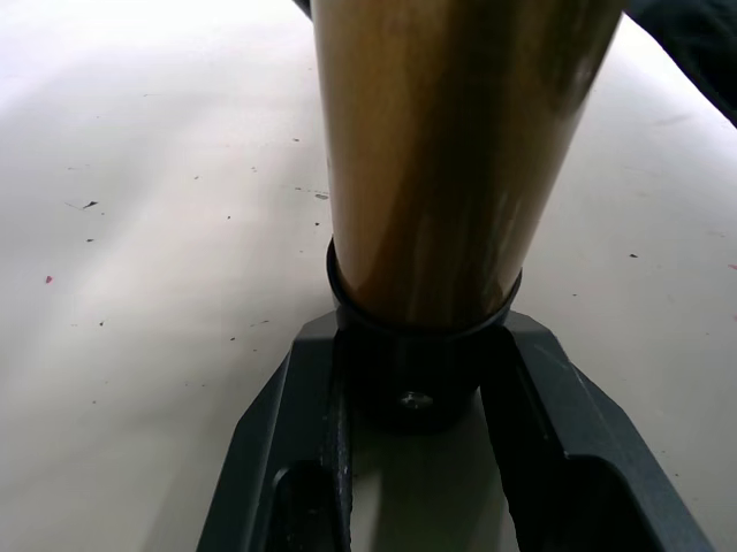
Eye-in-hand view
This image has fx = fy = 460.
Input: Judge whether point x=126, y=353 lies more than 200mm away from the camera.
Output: Nope.
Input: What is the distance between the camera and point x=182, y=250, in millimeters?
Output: 128mm.
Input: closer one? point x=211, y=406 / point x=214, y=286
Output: Point x=211, y=406.
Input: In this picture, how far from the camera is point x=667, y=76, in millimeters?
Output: 219mm.
